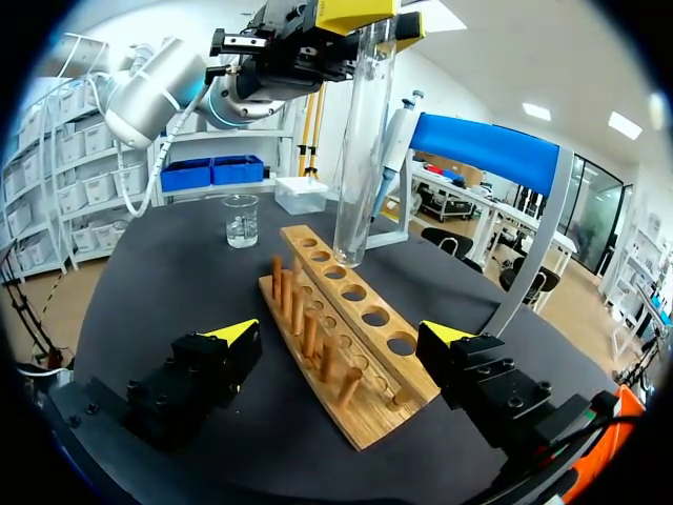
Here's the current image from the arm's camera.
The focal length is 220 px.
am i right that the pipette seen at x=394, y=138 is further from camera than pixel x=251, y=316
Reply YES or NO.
YES.
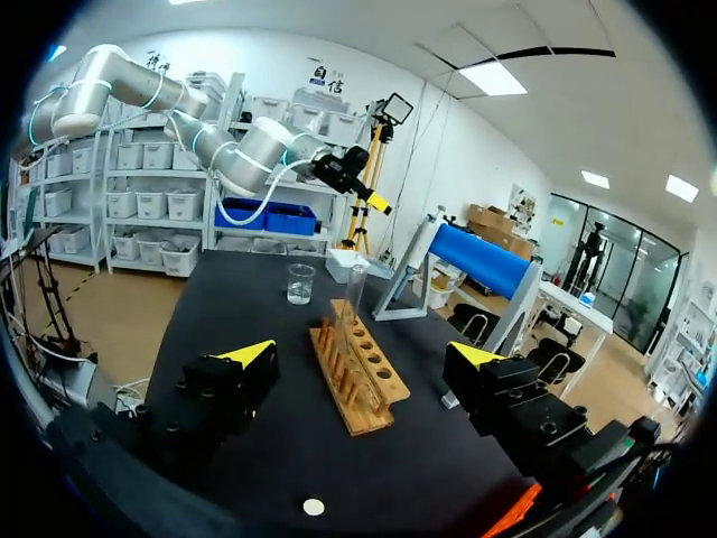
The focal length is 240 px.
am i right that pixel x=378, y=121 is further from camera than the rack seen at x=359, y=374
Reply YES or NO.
YES.
